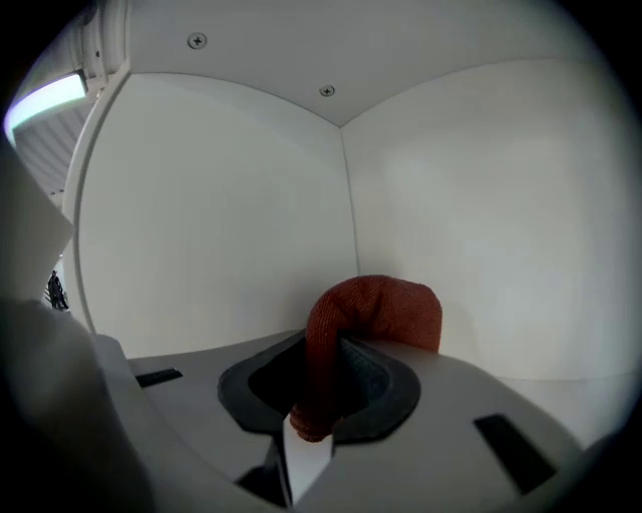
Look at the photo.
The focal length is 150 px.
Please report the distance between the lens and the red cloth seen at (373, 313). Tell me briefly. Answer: 9.8cm from the camera.
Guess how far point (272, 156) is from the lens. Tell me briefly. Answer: Looks like 11.9cm.
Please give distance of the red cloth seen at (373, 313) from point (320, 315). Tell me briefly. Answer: Around 3.7cm.
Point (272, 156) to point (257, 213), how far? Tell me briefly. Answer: My estimate is 5.7cm.
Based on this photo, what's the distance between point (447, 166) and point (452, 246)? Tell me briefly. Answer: The distance is about 7.4cm.
